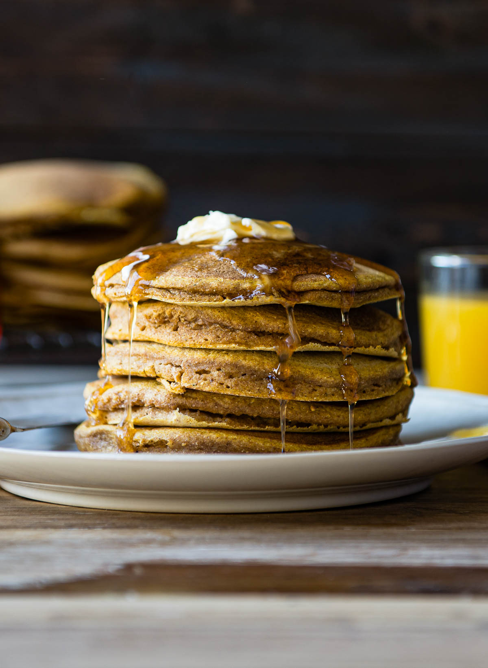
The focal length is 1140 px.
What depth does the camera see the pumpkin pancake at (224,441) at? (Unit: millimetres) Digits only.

392

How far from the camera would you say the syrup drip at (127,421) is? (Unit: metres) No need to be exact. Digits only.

0.41

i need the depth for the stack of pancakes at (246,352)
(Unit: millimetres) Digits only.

398

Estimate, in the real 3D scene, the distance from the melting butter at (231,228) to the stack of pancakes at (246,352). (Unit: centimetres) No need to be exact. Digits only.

6

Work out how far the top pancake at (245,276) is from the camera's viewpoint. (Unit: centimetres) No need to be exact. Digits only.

39

